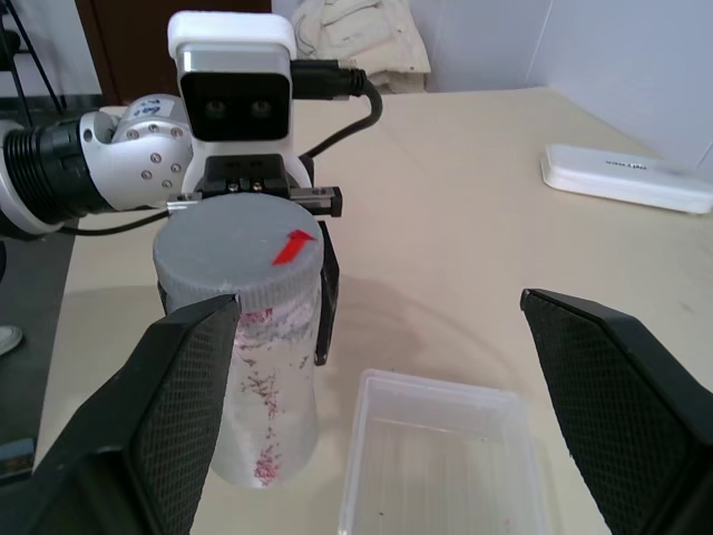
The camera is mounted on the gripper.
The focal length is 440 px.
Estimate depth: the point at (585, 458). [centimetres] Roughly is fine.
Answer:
About 8 centimetres
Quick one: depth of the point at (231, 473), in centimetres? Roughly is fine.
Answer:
About 17 centimetres
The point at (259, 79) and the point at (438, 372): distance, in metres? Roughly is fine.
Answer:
About 0.25 metres
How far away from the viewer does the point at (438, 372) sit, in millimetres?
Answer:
About 336 millimetres
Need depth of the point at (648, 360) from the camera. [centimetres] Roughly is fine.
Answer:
About 7 centimetres
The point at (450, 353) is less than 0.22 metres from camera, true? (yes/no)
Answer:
No
